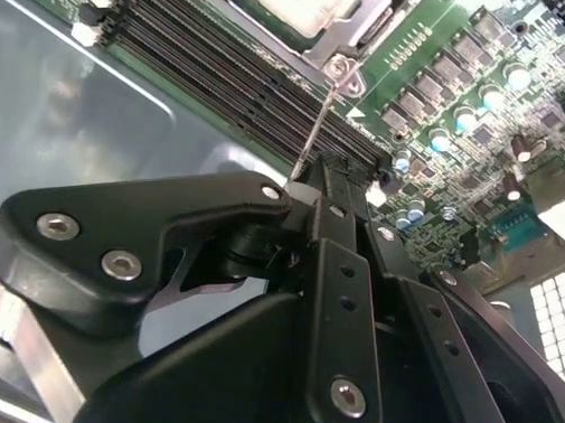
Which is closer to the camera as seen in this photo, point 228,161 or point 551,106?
point 551,106

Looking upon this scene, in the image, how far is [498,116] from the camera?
0.188 metres

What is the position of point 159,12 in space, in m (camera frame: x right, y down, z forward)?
(-0.053, -0.085, 0.190)

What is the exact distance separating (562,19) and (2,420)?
215 millimetres

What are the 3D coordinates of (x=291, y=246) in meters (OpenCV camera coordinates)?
(0.002, 0.009, 0.113)

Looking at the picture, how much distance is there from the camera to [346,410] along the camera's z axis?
6.1 centimetres

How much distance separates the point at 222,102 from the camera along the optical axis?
0.214m

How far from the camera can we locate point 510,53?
17.0 cm

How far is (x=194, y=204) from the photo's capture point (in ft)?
0.303

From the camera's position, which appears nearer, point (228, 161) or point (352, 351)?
point (352, 351)

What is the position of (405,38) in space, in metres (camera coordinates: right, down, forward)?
(0.050, -0.070, 0.176)

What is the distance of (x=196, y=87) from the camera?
212 millimetres

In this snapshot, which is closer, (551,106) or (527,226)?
(551,106)

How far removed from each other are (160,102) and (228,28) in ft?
0.169

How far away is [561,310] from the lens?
180mm

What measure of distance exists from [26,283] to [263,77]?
153 mm

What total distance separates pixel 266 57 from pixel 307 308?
0.469 feet

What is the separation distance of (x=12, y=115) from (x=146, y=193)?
114mm

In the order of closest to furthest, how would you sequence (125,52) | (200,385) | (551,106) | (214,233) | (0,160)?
1. (200,385)
2. (214,233)
3. (0,160)
4. (551,106)
5. (125,52)

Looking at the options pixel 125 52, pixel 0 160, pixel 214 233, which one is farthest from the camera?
pixel 125 52

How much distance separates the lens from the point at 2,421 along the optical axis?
128mm

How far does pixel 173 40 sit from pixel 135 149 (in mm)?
52

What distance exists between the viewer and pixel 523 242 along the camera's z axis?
215 mm
